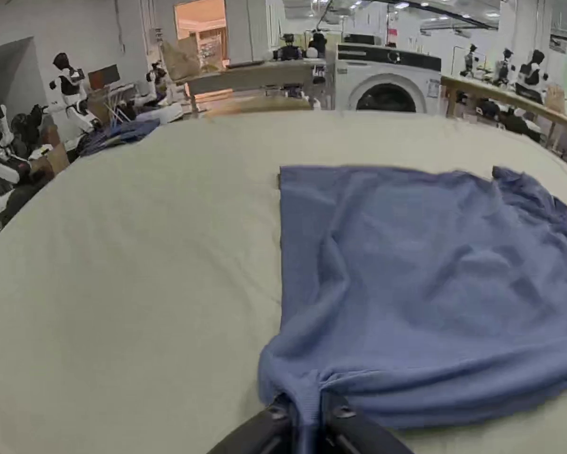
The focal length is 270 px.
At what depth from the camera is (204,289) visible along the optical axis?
27.2 centimetres

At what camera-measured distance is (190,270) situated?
29.7 cm

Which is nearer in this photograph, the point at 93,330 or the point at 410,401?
the point at 410,401

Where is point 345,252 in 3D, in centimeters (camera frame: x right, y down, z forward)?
(6.9, 2.7, 29.4)

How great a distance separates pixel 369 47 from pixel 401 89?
0.281 meters

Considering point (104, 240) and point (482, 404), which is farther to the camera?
point (104, 240)

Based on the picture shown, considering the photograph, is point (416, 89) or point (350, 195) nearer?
point (350, 195)

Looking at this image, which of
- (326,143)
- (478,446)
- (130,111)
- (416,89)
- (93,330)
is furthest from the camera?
(130,111)

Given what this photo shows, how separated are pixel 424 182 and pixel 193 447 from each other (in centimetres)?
47.7

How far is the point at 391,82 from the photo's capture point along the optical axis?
1.244m

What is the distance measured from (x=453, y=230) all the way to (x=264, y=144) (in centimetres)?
45.7

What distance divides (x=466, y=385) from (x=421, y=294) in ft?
0.372

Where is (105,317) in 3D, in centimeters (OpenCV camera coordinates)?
(-20.1, 9.1, 24.6)

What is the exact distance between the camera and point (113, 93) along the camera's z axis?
348.0 centimetres

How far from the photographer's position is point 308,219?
0.348 metres

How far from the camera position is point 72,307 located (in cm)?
26.0

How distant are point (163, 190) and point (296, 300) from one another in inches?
14.04

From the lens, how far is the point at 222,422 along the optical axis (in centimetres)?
16.3

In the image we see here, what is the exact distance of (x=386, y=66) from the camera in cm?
118.7

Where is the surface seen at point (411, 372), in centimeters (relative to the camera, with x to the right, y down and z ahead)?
(8.4, 9.3, 14.3)

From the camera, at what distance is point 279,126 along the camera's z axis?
77.4 centimetres

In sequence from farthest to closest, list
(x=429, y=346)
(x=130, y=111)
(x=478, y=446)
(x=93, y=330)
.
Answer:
(x=130, y=111), (x=93, y=330), (x=429, y=346), (x=478, y=446)

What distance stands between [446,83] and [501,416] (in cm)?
162.6
